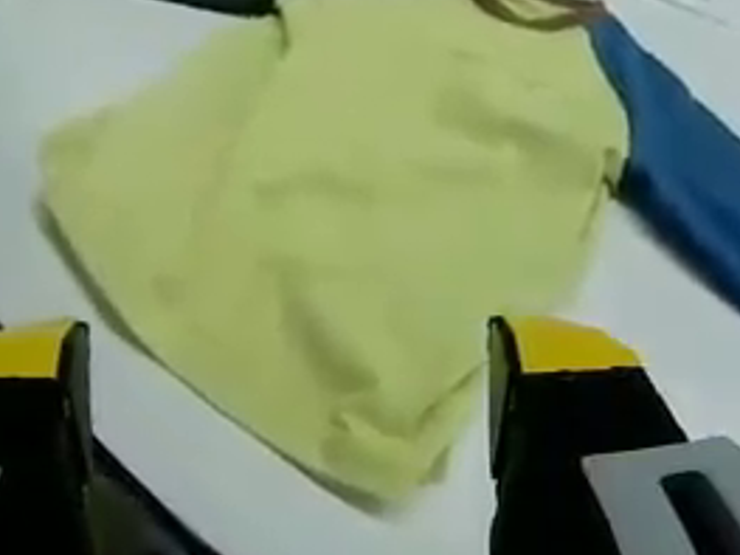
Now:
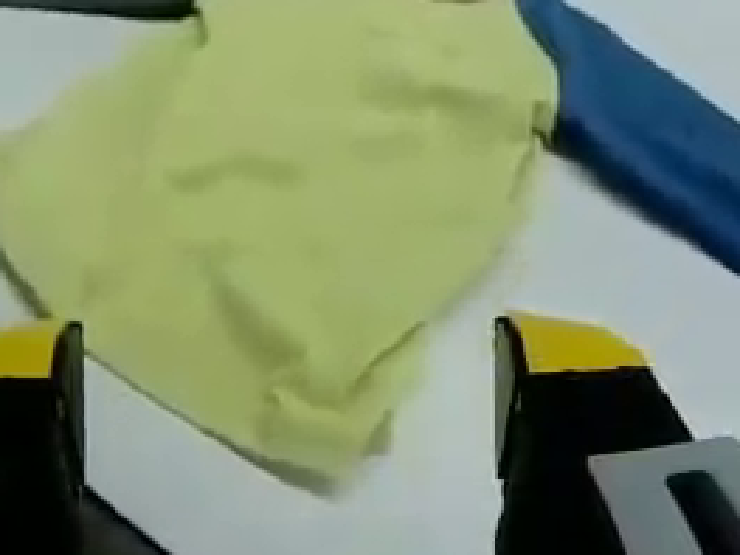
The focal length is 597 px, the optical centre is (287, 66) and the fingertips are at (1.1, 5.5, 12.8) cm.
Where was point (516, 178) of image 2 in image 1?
[584, 226]
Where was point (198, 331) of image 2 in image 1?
[270, 348]
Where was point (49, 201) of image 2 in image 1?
[122, 198]
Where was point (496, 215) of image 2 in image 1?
[563, 262]
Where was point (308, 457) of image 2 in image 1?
[370, 481]
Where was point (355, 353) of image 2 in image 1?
[426, 386]
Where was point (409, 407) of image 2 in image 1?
[467, 439]
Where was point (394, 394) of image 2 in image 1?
[455, 427]
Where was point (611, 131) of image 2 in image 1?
[675, 186]
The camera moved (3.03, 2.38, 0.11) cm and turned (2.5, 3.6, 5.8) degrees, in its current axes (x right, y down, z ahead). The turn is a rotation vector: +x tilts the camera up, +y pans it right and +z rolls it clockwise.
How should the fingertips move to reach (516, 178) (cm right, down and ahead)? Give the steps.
In image 1: (584, 226)
Lens distortion: too large to triangulate
Depth by eye: about 28.8 cm
Right of the camera: about 11.8 cm
Down from the camera: about 5.8 cm
From the fingertips = (right, down, depth) - fingertips = (11.8, 5.8, 28.8) - (1.1, 5.5, 12.8) = (10.7, 0.3, 16.0) cm
Between the fingers? no
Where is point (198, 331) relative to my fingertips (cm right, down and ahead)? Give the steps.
In image 1: (270, 348)
Lens distortion: too large to triangulate
Depth by eye: about 23.8 cm
Right of the camera: about -3.9 cm
Down from the camera: about 11.4 cm
From the fingertips = (right, down, depth) - fingertips = (-3.9, 11.4, 23.8) - (1.1, 5.5, 12.8) = (-5.0, 5.9, 11.0) cm
Between the fingers? no
